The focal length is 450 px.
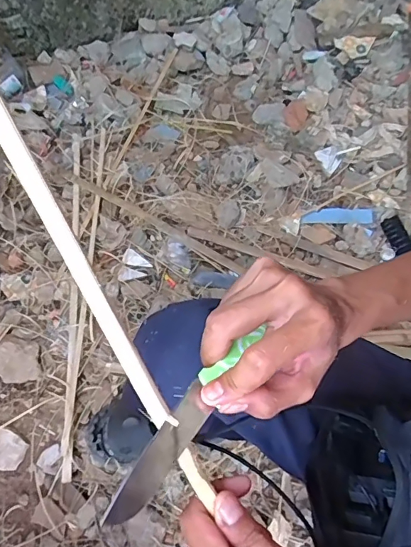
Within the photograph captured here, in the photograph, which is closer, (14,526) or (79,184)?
(14,526)

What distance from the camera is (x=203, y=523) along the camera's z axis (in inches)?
10.22

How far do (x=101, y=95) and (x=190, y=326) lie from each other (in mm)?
1094

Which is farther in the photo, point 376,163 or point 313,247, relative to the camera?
point 376,163

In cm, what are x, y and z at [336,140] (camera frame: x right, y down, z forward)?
(37.6, -38.4, 129.6)

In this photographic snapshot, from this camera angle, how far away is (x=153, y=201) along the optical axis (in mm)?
1198

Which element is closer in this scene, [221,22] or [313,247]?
[313,247]

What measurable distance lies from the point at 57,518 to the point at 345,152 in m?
1.146

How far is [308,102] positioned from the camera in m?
1.358

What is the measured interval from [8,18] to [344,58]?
40.35 inches

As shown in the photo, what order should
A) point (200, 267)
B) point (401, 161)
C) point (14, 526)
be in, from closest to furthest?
point (14, 526), point (200, 267), point (401, 161)

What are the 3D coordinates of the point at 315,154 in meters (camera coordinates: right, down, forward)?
(0.312, -0.338, 1.276)

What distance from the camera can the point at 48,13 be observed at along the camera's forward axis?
1336 millimetres

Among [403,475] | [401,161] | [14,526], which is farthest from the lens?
[401,161]

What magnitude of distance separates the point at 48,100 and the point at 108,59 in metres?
0.233

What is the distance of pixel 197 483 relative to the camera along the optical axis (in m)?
0.269

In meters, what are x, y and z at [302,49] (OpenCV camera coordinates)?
(0.318, -0.734, 1.478)

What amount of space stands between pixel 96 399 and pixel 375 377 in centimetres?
63.0

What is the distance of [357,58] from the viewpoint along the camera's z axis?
144.8 centimetres

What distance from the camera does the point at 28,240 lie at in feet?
3.707

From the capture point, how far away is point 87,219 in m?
1.155

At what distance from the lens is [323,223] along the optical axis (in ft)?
3.808

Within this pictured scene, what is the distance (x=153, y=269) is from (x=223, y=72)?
2.436ft
